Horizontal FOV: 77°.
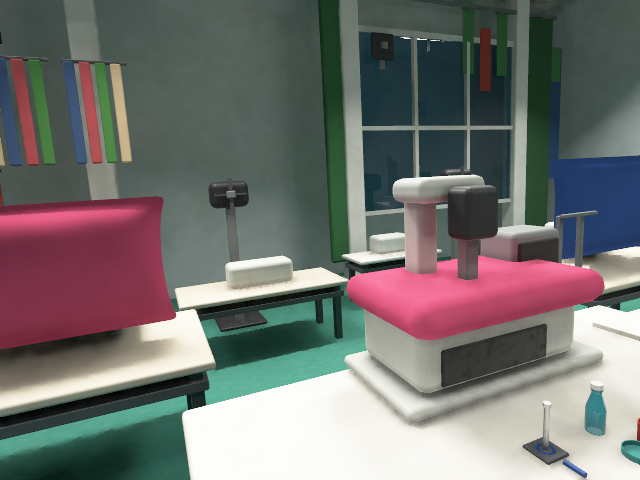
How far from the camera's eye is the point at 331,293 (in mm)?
3964

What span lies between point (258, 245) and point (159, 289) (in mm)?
3946

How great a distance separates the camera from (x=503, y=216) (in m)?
7.207

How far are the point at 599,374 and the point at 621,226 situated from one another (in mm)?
2611

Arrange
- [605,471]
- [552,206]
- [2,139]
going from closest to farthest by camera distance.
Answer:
[605,471]
[2,139]
[552,206]

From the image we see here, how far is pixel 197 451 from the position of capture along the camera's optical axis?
1284 mm

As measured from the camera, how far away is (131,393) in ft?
6.596

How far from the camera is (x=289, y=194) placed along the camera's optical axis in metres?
6.404

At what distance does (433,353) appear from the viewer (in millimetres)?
1399

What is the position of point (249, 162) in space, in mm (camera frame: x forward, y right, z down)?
(6099, -1069, -1175)

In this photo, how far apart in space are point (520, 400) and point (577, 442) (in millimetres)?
247

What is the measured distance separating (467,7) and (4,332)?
6.920 m

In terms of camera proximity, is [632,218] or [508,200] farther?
[508,200]

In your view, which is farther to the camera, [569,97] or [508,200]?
[569,97]

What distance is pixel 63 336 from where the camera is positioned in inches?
87.88

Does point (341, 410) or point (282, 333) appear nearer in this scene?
point (341, 410)

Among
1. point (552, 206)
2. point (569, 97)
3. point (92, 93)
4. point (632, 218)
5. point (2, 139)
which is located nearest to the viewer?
point (632, 218)

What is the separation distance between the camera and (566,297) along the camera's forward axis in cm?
151.4

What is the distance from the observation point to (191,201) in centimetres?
584.1

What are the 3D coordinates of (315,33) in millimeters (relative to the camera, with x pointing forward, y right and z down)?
(6259, -70, -3213)

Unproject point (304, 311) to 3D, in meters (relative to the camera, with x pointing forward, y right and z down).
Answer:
(5.003, -0.193, 0.889)

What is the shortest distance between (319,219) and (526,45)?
4.471 meters

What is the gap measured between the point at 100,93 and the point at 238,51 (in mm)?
2393
